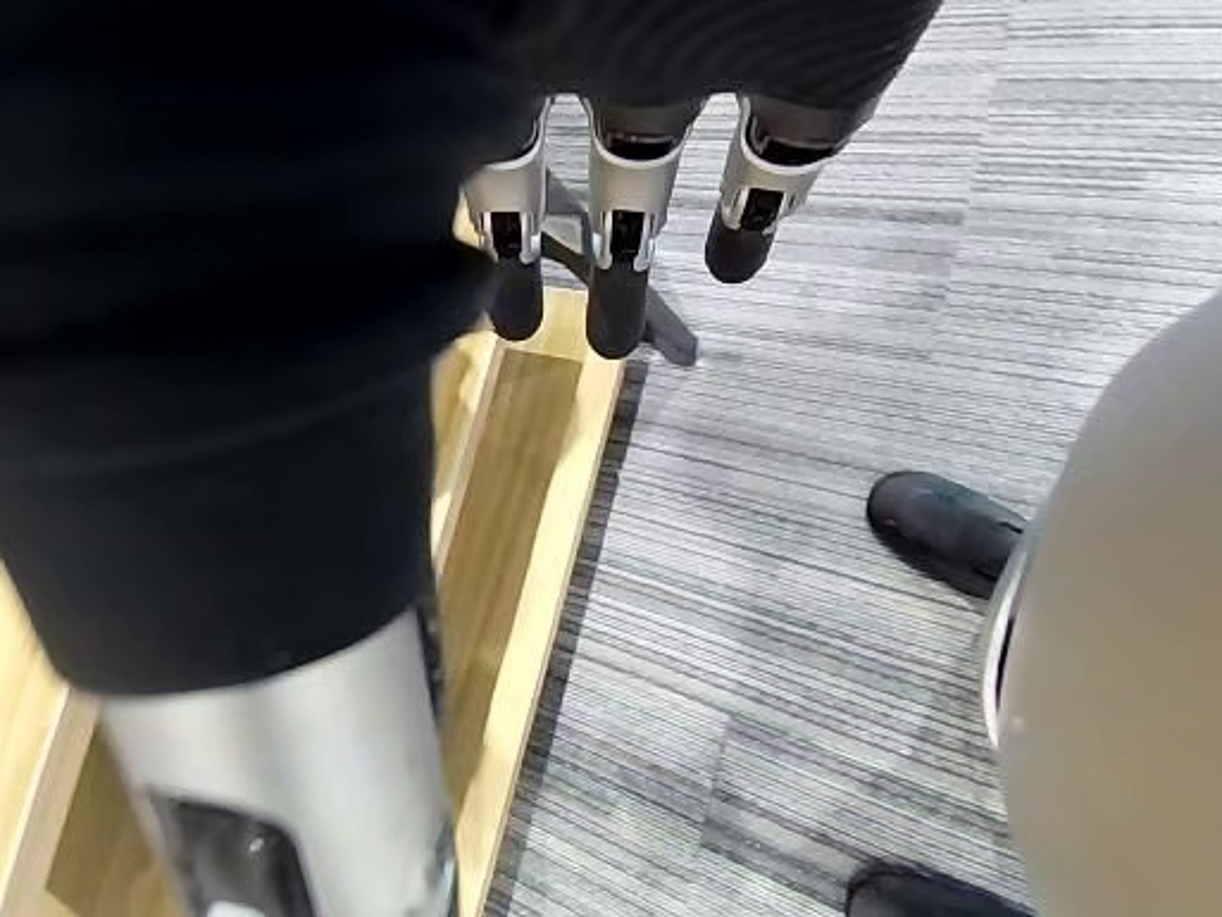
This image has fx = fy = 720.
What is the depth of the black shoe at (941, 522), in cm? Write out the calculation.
True size ~ 6.7 cm
Edge pixels: (917, 569), (960, 486)
Size in the image = sqrt((960 - 917)**2 + (569 - 486)**2) = 93 px
Distance from the camera = focal length * true size / size in the image = 720 * 6.7 / 93 = 51.9 cm
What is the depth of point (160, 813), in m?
0.053
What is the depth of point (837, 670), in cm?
53.1
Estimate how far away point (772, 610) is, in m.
0.557
